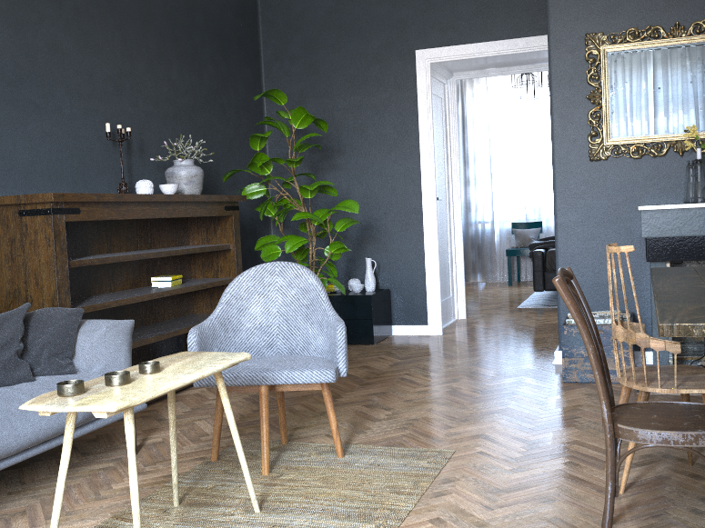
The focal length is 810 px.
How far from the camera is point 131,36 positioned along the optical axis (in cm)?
512

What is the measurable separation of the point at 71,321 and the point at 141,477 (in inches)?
28.0

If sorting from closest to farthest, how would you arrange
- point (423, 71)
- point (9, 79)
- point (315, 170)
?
point (9, 79), point (423, 71), point (315, 170)

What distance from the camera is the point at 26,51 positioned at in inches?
167

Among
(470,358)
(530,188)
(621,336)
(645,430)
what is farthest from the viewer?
(530,188)

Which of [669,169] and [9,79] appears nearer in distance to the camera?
[9,79]

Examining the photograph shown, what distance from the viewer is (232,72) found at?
637cm

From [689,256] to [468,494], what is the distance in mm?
2145

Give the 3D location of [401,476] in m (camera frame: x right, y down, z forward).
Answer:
(0.19, 0.80, 3.04)

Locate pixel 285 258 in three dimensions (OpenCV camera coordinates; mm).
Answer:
(-575, -47, 6917)

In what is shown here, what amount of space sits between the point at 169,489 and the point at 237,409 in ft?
4.10

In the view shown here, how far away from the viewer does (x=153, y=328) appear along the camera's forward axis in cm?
495

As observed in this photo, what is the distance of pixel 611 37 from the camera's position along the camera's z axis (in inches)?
189

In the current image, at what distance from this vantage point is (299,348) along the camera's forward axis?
350cm

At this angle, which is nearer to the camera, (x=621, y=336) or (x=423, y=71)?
(x=621, y=336)

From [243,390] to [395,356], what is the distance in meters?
2.39

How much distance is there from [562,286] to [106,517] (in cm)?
176

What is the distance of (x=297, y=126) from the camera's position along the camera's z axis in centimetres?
557

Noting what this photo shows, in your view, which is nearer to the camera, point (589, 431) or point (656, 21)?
point (589, 431)

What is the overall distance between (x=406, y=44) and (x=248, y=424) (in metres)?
3.66

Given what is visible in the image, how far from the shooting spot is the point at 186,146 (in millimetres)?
5698

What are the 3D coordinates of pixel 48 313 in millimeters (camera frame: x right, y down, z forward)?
(-1264, 204, 3391)

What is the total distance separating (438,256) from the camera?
645 cm
